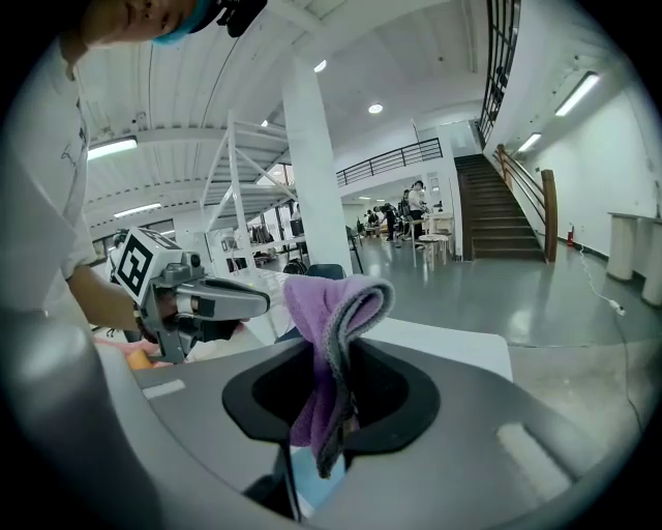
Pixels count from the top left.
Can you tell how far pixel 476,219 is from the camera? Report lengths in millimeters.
about 2052 mm
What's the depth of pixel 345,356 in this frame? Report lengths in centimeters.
about 9.2 cm
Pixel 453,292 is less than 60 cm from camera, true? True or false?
false
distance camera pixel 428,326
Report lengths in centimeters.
about 48.8 cm
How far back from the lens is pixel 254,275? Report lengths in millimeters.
about 956 mm
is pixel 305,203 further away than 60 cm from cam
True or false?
true
